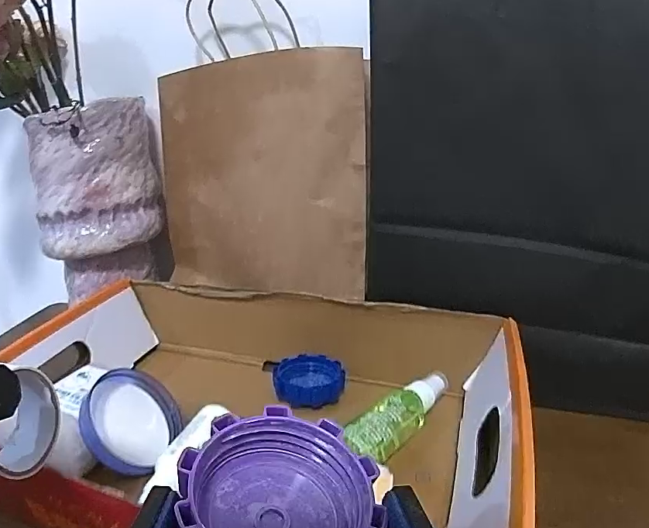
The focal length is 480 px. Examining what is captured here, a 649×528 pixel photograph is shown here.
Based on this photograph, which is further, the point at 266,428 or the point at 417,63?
the point at 417,63

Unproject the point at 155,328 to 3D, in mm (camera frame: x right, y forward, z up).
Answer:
(-154, 413, -55)

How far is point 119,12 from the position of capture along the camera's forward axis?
446 millimetres

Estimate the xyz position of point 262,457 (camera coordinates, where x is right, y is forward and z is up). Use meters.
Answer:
(-0.016, 0.115, -0.050)

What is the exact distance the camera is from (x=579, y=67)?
0.272m

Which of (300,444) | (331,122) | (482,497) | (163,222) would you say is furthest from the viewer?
(163,222)

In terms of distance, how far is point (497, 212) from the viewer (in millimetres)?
314

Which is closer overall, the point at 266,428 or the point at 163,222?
the point at 266,428

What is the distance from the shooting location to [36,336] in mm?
299

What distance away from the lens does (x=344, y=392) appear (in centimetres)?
34.9

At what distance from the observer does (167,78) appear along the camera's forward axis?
42.4 cm

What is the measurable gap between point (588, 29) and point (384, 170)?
0.607ft

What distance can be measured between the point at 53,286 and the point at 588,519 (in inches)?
25.89

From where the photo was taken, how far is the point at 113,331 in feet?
1.212

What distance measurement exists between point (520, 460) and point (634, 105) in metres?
0.251

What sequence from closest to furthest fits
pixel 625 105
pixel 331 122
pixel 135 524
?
pixel 135 524 → pixel 625 105 → pixel 331 122

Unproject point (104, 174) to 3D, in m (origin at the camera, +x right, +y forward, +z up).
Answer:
(-0.193, 0.393, 0.088)

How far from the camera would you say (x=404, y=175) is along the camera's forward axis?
0.325 m

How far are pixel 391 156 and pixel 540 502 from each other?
24.4 centimetres

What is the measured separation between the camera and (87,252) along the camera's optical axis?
1.307 feet

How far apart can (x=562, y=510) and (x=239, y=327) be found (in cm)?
28.0

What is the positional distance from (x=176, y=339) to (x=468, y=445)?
26.9 centimetres
